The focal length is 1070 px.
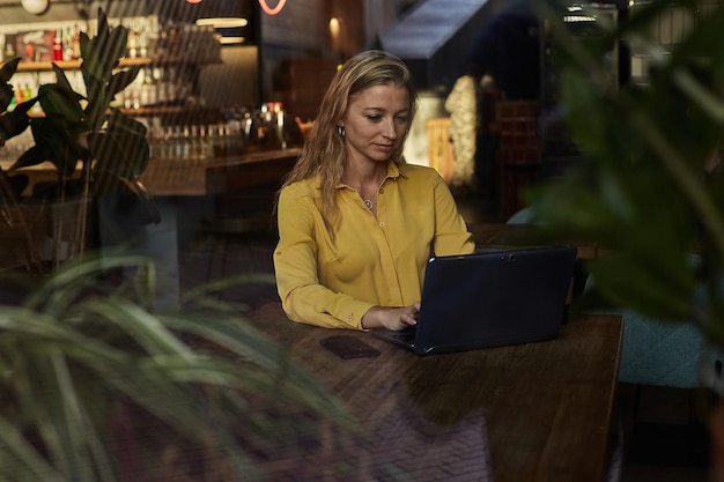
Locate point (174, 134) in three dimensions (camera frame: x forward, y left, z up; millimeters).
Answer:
(6840, 1203, 681)

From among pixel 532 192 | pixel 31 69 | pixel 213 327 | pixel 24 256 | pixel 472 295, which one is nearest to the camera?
pixel 532 192

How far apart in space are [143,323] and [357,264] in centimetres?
174

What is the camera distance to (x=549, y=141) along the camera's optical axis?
6.57m

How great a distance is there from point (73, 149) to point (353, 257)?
223cm

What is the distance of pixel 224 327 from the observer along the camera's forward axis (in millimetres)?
1001

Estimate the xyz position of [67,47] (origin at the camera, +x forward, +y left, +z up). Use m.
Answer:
(6.73, 1.86, 1.22)

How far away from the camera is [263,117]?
7.32 metres

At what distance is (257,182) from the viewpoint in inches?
274

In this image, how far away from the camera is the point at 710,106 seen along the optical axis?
0.56 m

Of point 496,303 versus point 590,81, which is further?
point 496,303

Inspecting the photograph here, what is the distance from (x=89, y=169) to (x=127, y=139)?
270mm

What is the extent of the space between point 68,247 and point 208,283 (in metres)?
3.19

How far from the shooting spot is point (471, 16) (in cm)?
698

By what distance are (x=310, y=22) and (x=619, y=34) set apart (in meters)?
6.97

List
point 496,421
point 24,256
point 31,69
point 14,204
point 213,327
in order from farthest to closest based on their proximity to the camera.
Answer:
point 31,69, point 14,204, point 24,256, point 496,421, point 213,327

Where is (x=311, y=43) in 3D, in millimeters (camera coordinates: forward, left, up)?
(7410, 349, 1371)

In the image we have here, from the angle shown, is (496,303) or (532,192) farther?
(496,303)

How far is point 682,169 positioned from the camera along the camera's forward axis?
574mm

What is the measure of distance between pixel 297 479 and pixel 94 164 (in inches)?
154

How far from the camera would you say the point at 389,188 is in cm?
276

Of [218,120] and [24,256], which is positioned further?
[218,120]

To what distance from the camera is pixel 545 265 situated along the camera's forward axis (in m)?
2.03
